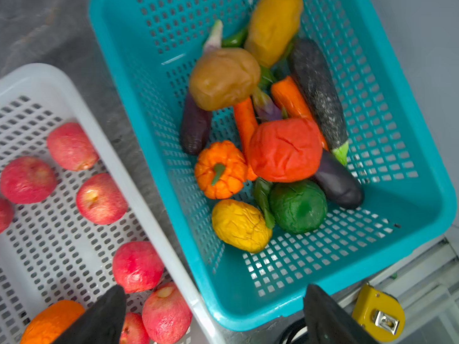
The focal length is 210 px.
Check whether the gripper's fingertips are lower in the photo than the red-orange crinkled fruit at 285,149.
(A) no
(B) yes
(B)
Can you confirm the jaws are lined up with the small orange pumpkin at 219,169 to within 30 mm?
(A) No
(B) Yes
(B)
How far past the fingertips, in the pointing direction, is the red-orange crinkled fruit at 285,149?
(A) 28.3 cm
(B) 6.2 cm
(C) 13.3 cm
(C)
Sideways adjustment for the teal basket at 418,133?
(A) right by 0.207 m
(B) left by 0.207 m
(A)
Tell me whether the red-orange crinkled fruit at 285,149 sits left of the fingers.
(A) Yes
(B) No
(B)
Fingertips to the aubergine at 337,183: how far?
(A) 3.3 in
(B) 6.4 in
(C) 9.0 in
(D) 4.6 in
(C)
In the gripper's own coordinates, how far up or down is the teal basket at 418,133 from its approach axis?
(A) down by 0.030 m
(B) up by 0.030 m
(B)
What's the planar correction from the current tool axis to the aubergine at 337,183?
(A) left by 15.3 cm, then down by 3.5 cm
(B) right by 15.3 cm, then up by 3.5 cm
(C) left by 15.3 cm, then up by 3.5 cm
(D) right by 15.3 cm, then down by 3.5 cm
(D)
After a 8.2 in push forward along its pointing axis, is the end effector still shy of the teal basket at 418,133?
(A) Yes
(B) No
(B)
